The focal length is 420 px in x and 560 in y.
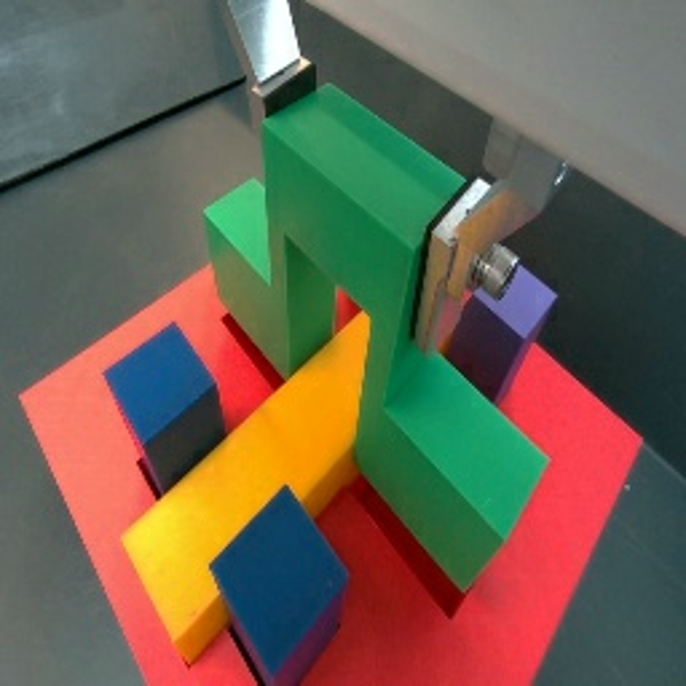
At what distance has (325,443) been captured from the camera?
17.4 centimetres

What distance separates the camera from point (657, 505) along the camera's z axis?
264mm

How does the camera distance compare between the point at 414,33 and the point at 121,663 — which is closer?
the point at 414,33

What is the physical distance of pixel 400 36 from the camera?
7.6 cm

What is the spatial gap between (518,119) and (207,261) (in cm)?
29.8

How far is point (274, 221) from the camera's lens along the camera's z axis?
146 millimetres

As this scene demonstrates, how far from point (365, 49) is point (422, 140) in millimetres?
77

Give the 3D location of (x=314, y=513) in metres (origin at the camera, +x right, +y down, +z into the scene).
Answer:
(-0.009, 0.055, 0.180)

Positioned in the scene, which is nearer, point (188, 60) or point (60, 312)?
point (60, 312)

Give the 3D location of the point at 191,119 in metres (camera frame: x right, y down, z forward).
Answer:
(-0.148, -0.172, 0.427)

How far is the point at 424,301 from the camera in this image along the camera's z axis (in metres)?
0.114

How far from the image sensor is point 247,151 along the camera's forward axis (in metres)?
0.409

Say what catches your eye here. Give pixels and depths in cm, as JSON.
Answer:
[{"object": "green feet", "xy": [443, 478], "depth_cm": 13.4}]

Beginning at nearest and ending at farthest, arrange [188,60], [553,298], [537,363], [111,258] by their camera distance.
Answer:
[553,298], [537,363], [111,258], [188,60]

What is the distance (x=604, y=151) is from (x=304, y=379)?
0.470ft

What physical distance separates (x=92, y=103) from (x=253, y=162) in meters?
0.154

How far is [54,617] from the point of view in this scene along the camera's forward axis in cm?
20.8

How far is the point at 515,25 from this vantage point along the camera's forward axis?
0.203ft
